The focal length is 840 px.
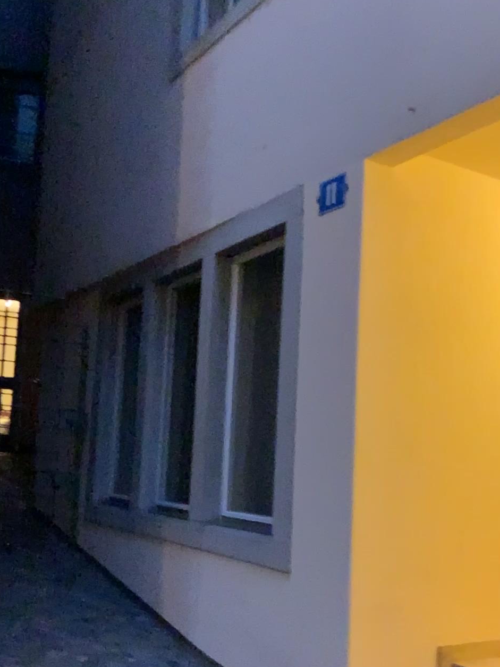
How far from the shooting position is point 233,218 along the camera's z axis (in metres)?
4.74

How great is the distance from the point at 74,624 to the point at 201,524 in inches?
39.1

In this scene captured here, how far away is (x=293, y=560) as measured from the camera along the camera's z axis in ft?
12.5

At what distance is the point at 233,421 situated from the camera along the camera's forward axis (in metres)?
4.71

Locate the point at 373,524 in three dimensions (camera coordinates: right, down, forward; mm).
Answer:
(530, 825, 3624)

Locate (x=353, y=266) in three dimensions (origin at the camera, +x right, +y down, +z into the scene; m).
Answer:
(0.45, -0.30, 3.75)

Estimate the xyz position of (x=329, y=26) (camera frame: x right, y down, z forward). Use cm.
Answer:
(37, -145, 409)

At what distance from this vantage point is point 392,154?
3767 mm

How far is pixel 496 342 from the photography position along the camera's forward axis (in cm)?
432

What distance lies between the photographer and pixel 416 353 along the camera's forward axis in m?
3.89

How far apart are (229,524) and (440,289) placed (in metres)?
1.67

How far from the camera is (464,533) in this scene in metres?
3.99

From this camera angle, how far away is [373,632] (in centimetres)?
356

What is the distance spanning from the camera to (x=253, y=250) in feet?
15.2

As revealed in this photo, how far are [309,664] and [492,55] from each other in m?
2.58
